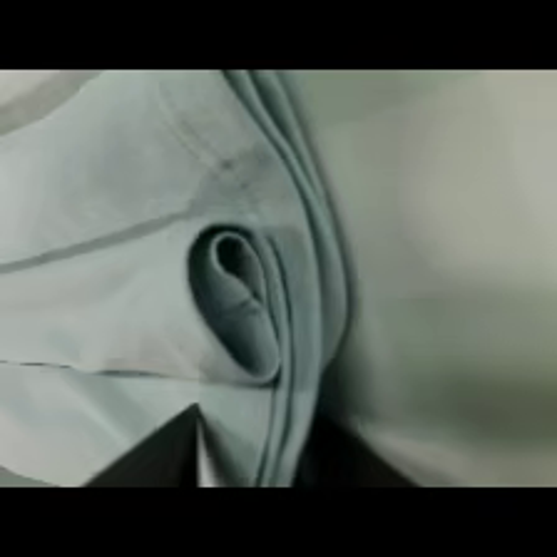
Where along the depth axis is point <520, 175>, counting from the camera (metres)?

Close to 0.114 m.

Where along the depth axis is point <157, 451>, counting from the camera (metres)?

Close to 0.150 m.

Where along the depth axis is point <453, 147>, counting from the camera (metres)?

Close to 0.119 m.

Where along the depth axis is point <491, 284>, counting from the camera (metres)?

Close to 0.125 m.

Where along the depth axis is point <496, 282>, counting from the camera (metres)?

Close to 0.124 m.

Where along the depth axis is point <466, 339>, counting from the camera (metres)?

Close to 0.134 m.

